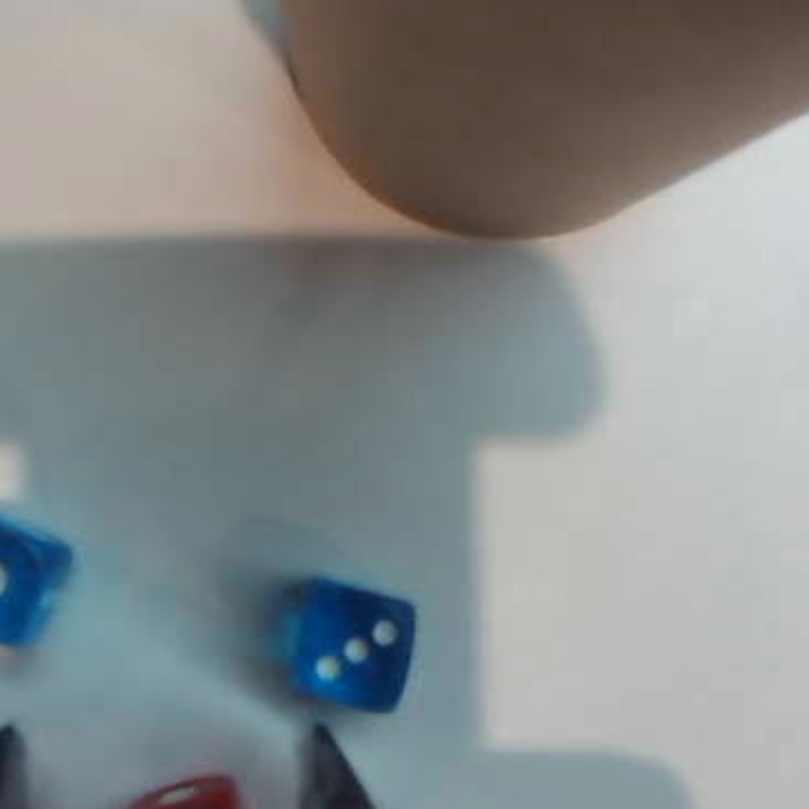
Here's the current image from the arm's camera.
how far left or right do the fingers have to go to be in line with the die at (3, 567)
Use a full sentence. Answer: The TCP must translate sideways to align with the die at (3, 567), by 1.8 cm to the left.
How far is it, along the gripper's heading, from the fingertips to the die at (3, 567)? Use a full sentence. Answer: Depth-wise, along the approach, the die at (3, 567) lies in front of the fingers by 1.6 cm.
In the wrist cam view, is the die at (3, 567) up or down from where the gripper points, and by how much? Use a full sentence. Answer: Measured in the wrist cam image, the die at (3, 567)'s vertical distance from the end effector's aim line is 0.5 cm up.
